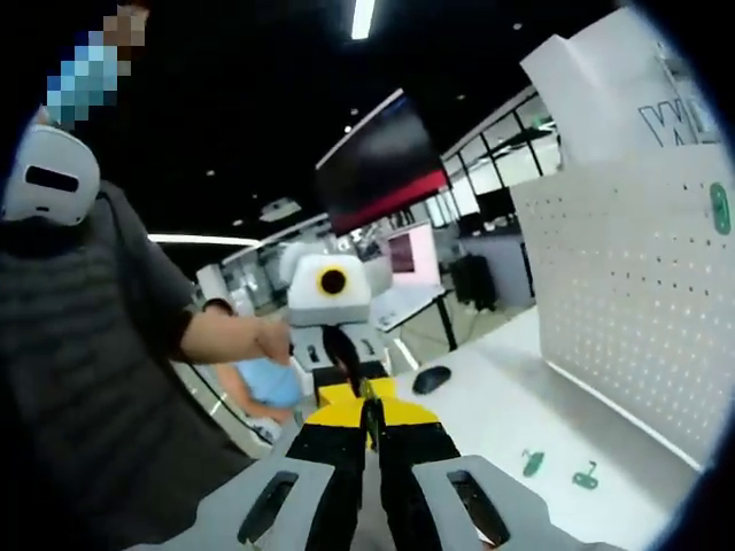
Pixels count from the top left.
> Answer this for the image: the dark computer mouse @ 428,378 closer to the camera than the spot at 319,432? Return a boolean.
False
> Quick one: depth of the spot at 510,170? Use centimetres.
Approximately 343.7 cm
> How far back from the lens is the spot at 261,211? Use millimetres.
Approximately 4840 mm
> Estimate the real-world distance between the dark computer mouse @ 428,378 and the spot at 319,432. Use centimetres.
Approximately 51.4 cm
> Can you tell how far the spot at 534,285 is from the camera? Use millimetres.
Approximately 393 mm
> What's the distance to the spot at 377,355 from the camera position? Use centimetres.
Approximately 18.9 cm
